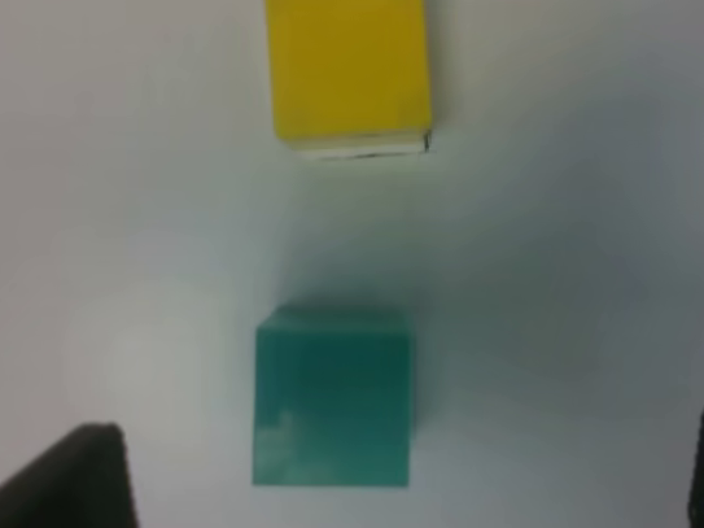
Q: I'd like to know the distance between the spot at (643, 245) and the yellow block at (346, 56). In centimeters, please.
A: Around 11 cm
Q: Give me the range from the camera to the teal-green block at (331, 395). In centimeters, please.
A: Around 19 cm
Q: I'd like to know which is nearer the camera: the spot at (91, 349) or the yellow block at (346, 56).
A: The yellow block at (346, 56)
Q: I want to know how far the spot at (643, 245) is from the camera. In centimeters, please.
A: Around 23 cm
Q: Please report the distance between the lens and the spot at (514, 209). In centimeters, please.
A: Around 23 cm
